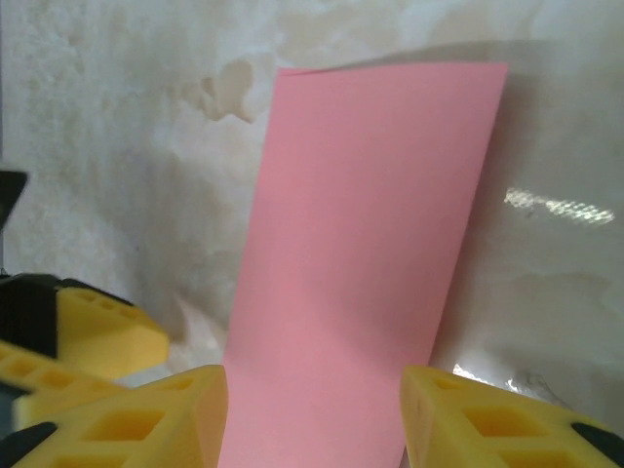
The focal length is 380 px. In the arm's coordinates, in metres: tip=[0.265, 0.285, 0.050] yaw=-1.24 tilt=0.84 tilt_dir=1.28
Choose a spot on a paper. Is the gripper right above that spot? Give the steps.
Paper: pixel (375, 150)
Spot straight below the gripper: (391, 350)
Error right in the image ≈ -0.004 m
Error up in the image ≈ 0.063 m
Image right, in the arm's axes = (cos(yaw), sin(yaw)) = (cos(-1.24), sin(-1.24)) = (0.325, -0.946)
Image up, in the arm's axes = (-sin(yaw), cos(yaw)) = (0.946, 0.325)
Move = error right × image right + error up × image up = -0.004 × (0.325, -0.946) + 0.063 × (0.946, 0.325) = (0.058, 0.024) m
New position = tip + move = (0.265, 0.285) + (0.058, 0.024) = (0.323, 0.309) m
Length of the move = √(0.058² + 0.024²) = 0.063 m
Lined up (within 0.02 m)? 0.063 ≥ 0.02, so no
